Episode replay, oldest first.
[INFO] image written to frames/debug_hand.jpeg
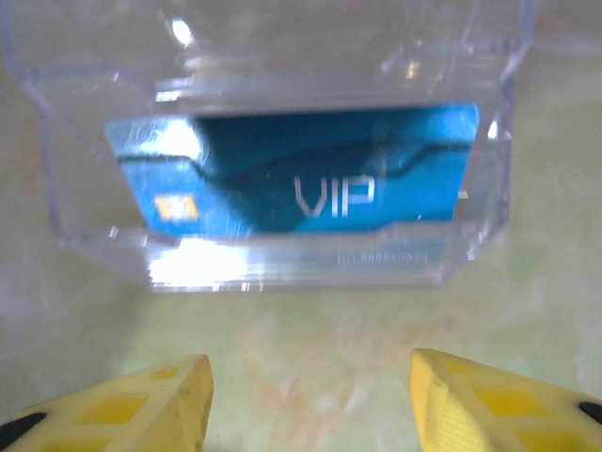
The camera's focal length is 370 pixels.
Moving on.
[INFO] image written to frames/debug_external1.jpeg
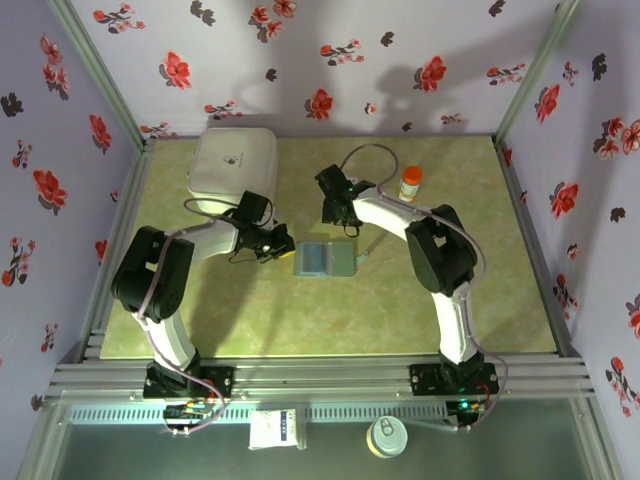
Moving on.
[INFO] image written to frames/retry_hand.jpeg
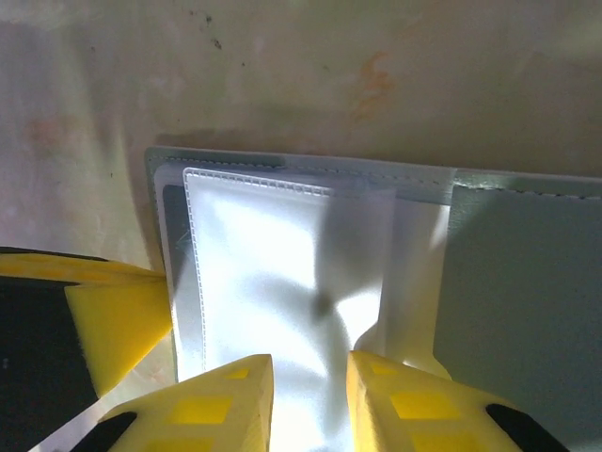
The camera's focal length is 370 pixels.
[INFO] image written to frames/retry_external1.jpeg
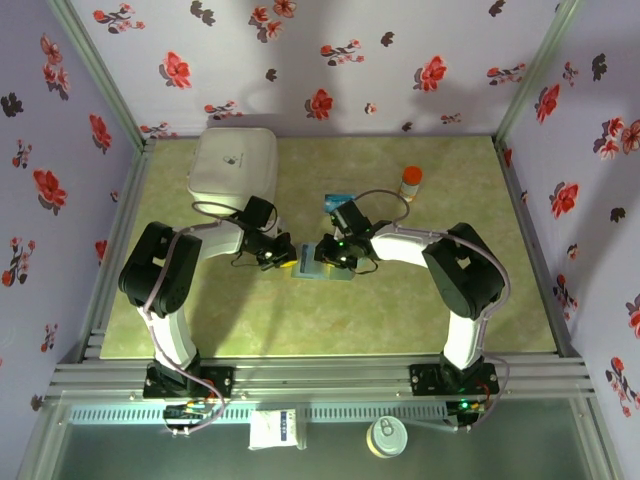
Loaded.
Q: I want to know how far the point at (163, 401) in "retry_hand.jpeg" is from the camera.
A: The depth is 6.7 cm.
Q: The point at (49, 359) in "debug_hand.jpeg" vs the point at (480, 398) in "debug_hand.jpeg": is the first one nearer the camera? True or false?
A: False.
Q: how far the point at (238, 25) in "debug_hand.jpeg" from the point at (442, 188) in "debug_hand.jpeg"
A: 9.4 cm
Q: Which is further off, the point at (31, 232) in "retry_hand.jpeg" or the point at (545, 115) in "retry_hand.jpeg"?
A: That's the point at (31, 232) in "retry_hand.jpeg".
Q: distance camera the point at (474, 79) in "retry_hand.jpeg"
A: It's roughly 7.0 cm from the lens.
